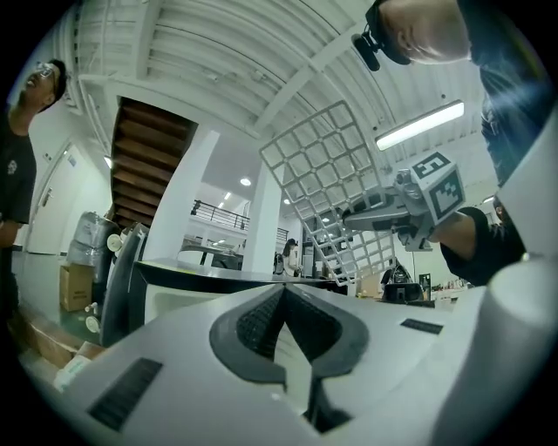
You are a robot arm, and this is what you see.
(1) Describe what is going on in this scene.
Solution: A person on the right, wearing a device on their head, is reaching toward a gripper device with a patterned marker cube on it, next to a pale grid-like rack. Another person in dark clothing and glasses stands on the left. Behind them is a bright indoor space with white pillars, a staircase and a railing on an upper level.
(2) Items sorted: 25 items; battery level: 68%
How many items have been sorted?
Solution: 25 items have been sorted.
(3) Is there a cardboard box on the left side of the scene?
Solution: Yes, a brown cardboard box can be seen on the left.
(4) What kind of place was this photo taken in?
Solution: It was taken indoors, in a large open workspace with white walls and a high white ceiling.
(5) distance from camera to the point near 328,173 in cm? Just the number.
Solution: 223
